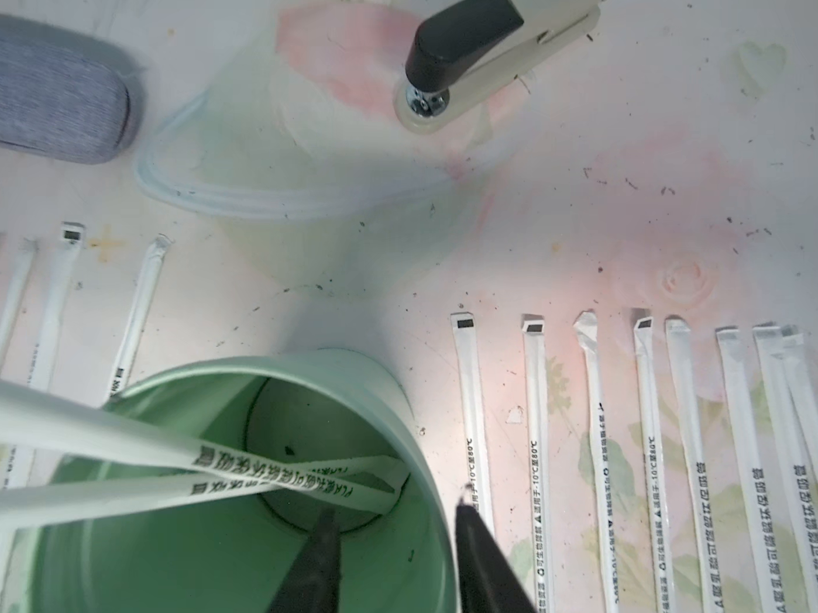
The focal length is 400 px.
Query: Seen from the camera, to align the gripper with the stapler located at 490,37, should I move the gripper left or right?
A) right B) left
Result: A
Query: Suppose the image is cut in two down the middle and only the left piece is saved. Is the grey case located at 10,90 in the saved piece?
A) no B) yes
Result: B
